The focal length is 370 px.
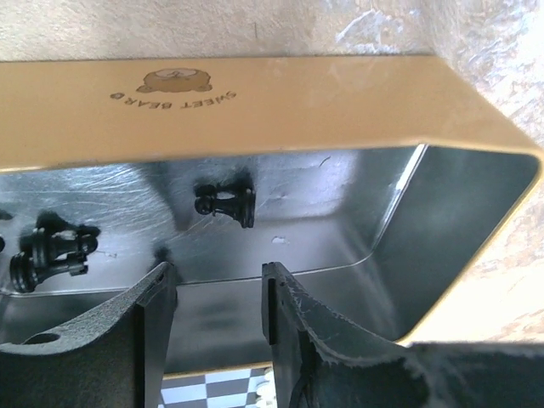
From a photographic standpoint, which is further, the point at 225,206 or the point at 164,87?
the point at 225,206

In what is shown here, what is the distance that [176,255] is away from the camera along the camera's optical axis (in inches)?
6.64

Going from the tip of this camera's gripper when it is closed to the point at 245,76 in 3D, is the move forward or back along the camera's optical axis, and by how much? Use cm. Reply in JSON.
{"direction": "back", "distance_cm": 4.6}

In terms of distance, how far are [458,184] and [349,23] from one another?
66mm

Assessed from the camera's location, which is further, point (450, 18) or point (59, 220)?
point (59, 220)

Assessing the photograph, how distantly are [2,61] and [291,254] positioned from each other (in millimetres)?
139

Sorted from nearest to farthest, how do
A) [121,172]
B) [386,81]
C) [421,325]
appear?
[386,81], [121,172], [421,325]

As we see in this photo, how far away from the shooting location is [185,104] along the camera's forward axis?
0.086 meters

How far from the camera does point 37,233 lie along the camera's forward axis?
136 mm

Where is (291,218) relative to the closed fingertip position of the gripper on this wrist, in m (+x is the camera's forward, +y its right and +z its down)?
(0.019, 0.028, -0.020)

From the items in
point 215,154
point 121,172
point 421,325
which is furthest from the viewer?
point 421,325

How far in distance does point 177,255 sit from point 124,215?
0.034 m

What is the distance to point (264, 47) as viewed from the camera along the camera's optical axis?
0.112 meters

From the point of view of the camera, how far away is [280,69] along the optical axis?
0.106 metres

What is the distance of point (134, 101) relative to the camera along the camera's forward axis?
8.5 cm

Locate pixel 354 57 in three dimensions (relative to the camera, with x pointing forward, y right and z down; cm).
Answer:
(11.8, 2.6, -4.6)

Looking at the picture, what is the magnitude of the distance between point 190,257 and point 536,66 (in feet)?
0.513

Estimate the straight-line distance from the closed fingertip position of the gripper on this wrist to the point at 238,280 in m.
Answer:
0.044

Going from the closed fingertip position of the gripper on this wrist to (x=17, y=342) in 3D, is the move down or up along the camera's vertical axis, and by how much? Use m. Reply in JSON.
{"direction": "down", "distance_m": 0.034}

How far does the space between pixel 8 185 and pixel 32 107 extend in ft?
0.200

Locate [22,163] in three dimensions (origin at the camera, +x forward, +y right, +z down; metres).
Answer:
(0.067, -0.048, -0.008)

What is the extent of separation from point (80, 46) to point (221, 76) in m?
0.042

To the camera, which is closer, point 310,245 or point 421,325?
point 421,325

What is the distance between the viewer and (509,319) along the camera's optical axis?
12.46 inches

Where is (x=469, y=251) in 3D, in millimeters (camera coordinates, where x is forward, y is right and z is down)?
(127, 66, 16)

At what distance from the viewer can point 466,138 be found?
0.284ft

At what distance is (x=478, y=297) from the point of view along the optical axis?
0.273 metres
